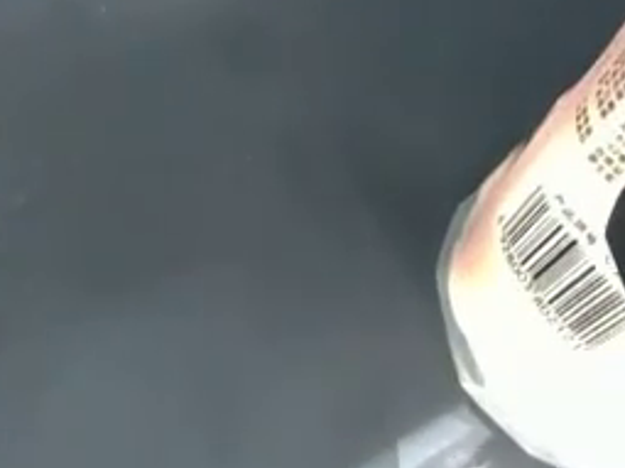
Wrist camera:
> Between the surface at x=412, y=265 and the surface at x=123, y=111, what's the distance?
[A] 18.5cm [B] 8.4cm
B
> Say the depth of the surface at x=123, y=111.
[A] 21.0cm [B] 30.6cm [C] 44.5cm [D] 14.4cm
A
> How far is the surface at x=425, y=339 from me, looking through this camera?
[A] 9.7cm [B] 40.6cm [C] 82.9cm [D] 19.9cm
D
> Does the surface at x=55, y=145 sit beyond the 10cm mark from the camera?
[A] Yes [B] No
A
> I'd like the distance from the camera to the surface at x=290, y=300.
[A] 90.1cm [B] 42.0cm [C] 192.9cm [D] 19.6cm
D
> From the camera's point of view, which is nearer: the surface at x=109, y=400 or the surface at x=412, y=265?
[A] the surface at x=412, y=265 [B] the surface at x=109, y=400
B
